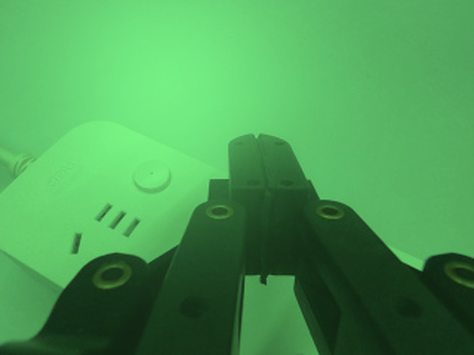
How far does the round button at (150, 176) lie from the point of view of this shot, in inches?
5.0 in
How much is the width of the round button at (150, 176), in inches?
0.6 in
